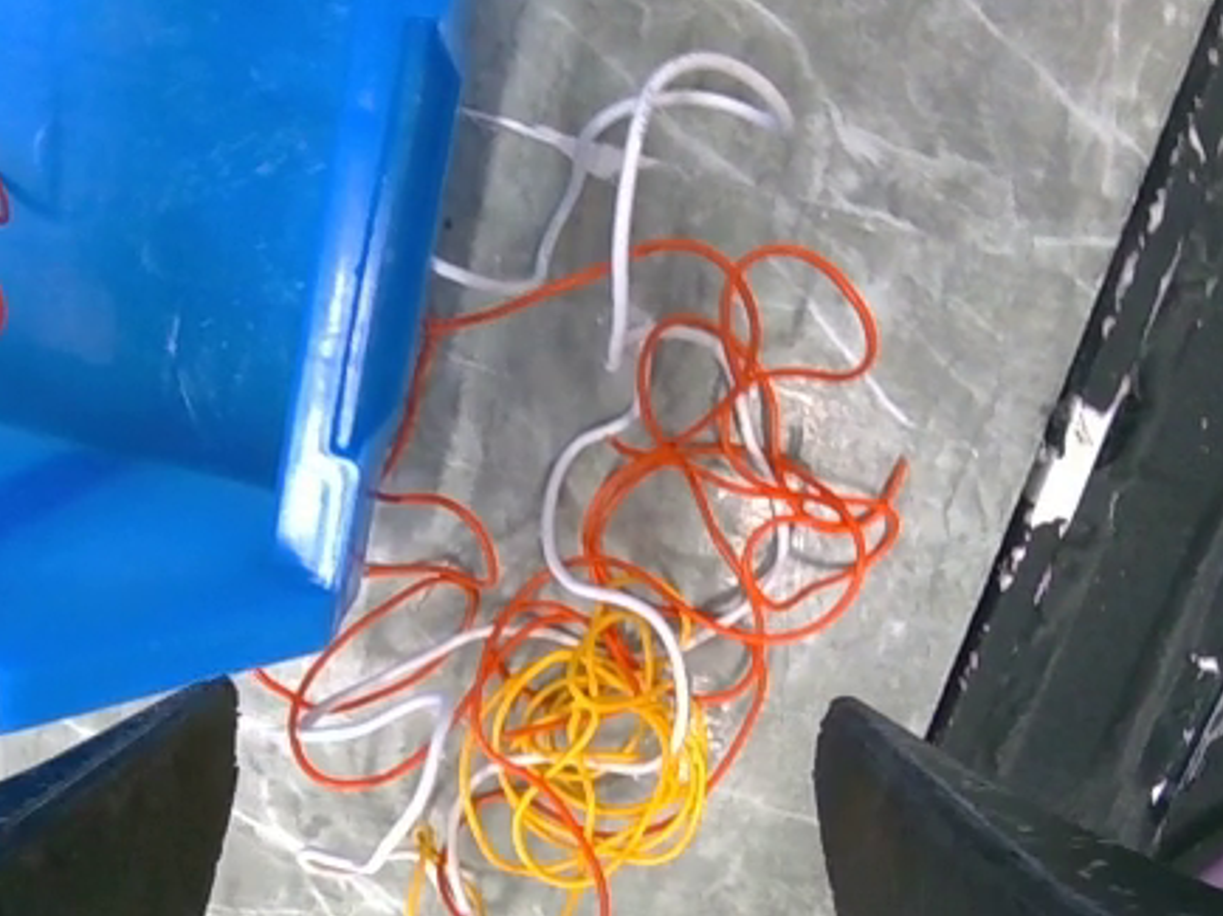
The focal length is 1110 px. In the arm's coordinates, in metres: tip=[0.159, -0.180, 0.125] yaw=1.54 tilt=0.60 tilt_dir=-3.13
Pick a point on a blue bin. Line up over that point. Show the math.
Blue bin: pixel (111, 508)
Going straight down, the gripper lands at: (559, 525)
Gap right in the image ≈ -0.089 m
Gap up in the image ≈ 0.010 m
Image right, in the arm's axes = (cos(yaw), sin(yaw)) = (cos(1.54), sin(1.54)) = (0.031, 1.000)
Image up, in the arm's axes = (-sin(yaw), cos(yaw)) = (-1.000, 0.031)
Move = gap right × image right + gap up × image up = -0.089 × (0.031, 1.000) + 0.010 × (-1.000, 0.031) = (-0.013, -0.089) m
Goal = tip + move = (0.159, -0.180) + (-0.013, -0.089) = (0.146, -0.269) m
Distance to move = √((-0.013)² + (-0.089)²) = 0.090 m
Lined up to begin with (within 0.02 m)? 0.090 ≥ 0.02, so no
